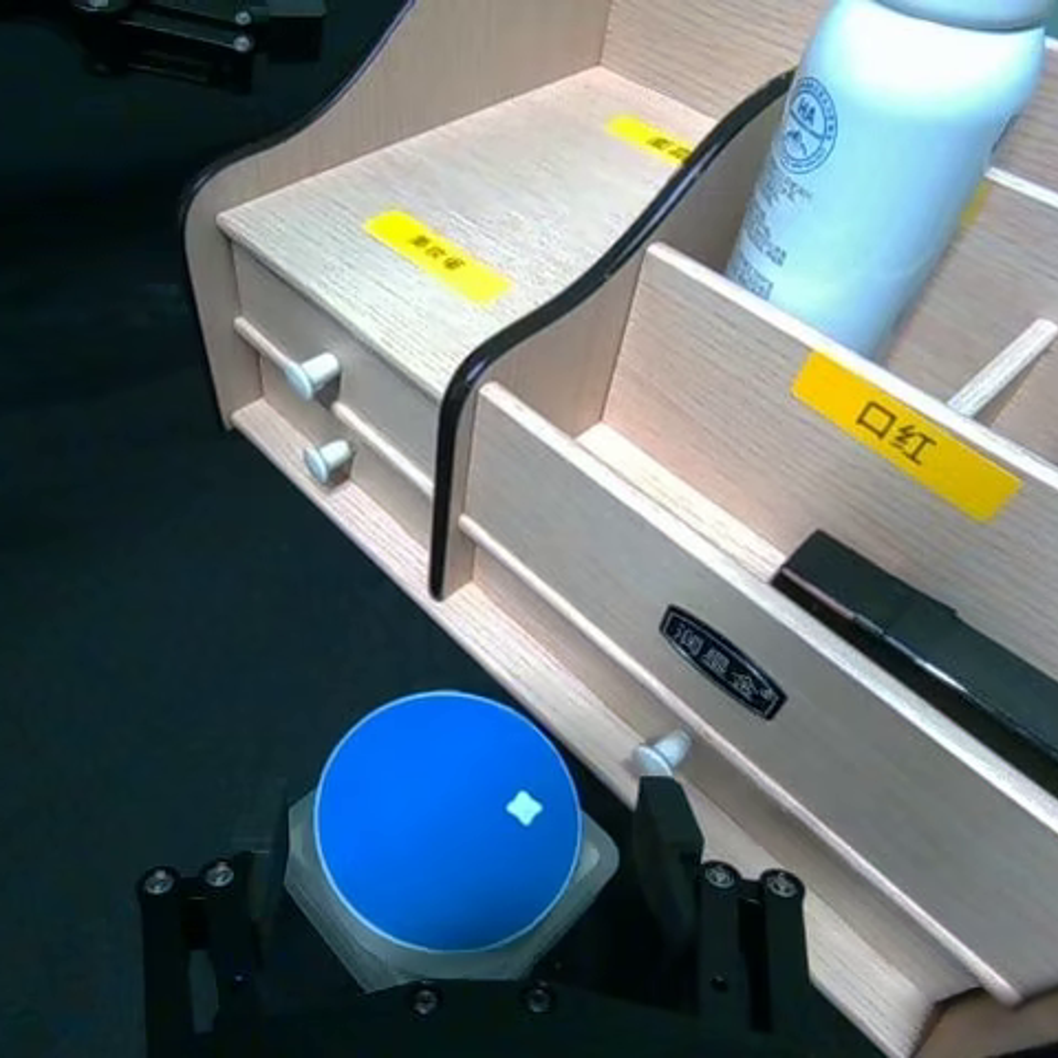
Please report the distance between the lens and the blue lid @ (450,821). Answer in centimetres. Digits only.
17.3
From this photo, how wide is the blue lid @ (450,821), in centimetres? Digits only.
5.2
